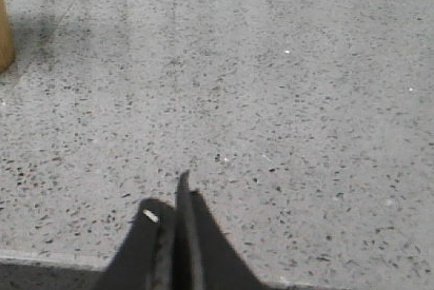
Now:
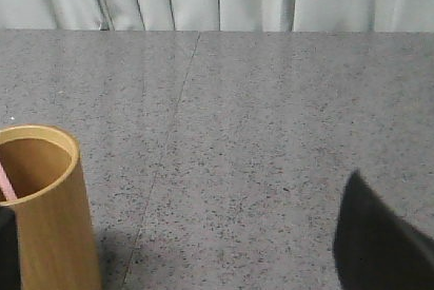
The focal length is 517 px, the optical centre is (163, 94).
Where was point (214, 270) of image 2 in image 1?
[154, 39]
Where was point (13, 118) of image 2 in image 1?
out of view
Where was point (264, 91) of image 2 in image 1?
out of view
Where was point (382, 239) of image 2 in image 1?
on the gripper
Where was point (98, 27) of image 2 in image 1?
out of view
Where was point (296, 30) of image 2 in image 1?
out of view
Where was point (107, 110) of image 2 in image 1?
out of view
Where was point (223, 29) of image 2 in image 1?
out of view
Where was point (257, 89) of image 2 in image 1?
out of view
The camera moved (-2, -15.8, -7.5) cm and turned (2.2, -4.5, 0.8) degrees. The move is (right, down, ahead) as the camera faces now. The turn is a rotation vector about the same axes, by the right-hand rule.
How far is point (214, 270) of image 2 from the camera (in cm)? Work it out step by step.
In image 1: (154, 39)
Lens distortion: small
Without the rotation = (154, 39) rotated by (-2.2, 4.5, -0.8) degrees = (194, 59)
Shift in y = 59 − 270 = -211 px
Pixels from centre = 59 − 94 = -35 px
Depth = (focal length × move down − pixels from centre × move ahead) / shift = (517 × (-15.8) − (-35) × (-7.5)) / (-211) = (-8168.6 − 262.5) / (-211) = -8431.1 / (-211) = 40.0 cm
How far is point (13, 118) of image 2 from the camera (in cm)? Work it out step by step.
In image 1: out of view, so can't triangulate
Depth ≈ 61.7 cm
